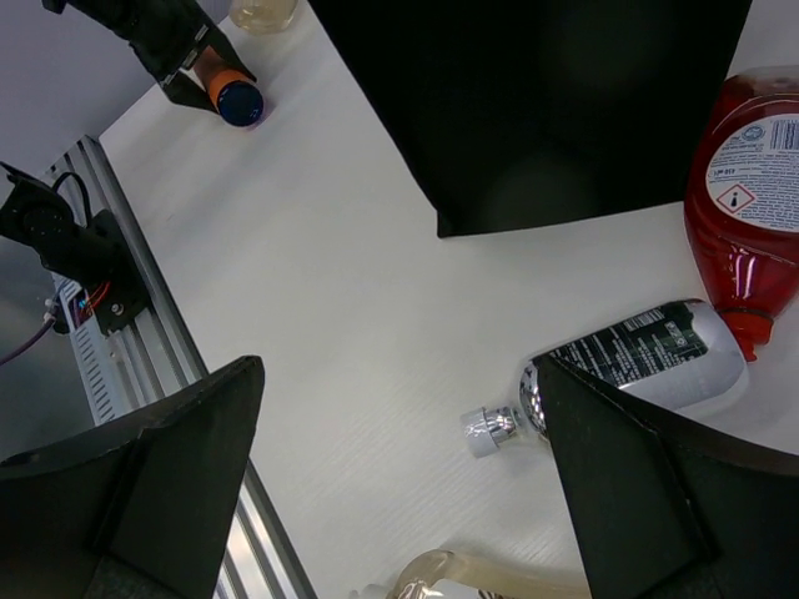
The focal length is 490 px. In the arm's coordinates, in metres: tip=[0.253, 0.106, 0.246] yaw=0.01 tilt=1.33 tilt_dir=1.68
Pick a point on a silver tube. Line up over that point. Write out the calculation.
Silver tube: at (637, 356)
Where the gripper would land: (519, 463)
Offset right in the picture ≈ 0.083 m
Offset up in the picture ≈ 0.048 m
Picture right, in the arm's axes = (cos(yaw), sin(yaw)) = (cos(0.01), sin(0.01)) = (1.000, 0.010)
Picture up, in the arm's axes = (-sin(yaw), cos(yaw)) = (-0.010, 1.000)
Move = offset right * picture right + offset up * picture up = 0.083 * (1.000, 0.010) + 0.048 * (-0.010, 1.000) = (0.083, 0.049) m
New position = tip + move = (0.253, 0.106) + (0.083, 0.049) = (0.336, 0.155) m
Distance to move = sqrt(0.083^2 + 0.049^2) = 0.096 m
Lined up before the move (within 0.02 m)? 0.096 >= 0.02, so no
